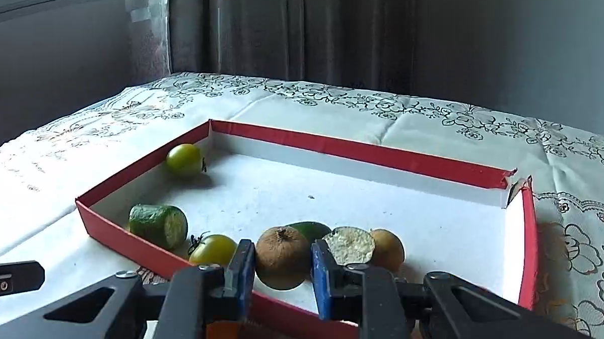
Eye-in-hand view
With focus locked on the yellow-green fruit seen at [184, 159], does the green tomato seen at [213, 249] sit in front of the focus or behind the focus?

In front of the focus.

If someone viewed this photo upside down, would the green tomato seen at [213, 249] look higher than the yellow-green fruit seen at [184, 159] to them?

Yes.

